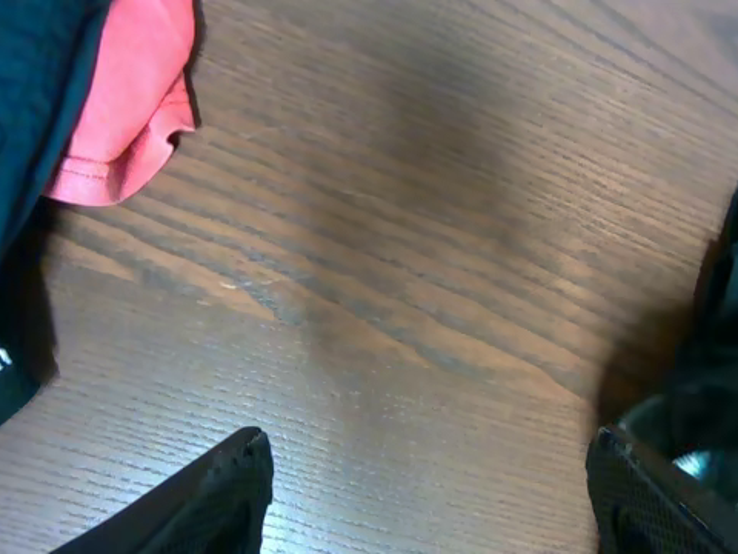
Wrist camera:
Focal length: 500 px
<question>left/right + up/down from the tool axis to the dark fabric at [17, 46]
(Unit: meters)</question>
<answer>Adjust 0.145 m to the left and 0.069 m up.</answer>
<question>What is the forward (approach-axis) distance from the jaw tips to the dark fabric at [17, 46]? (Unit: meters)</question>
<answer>About 0.119 m.</answer>
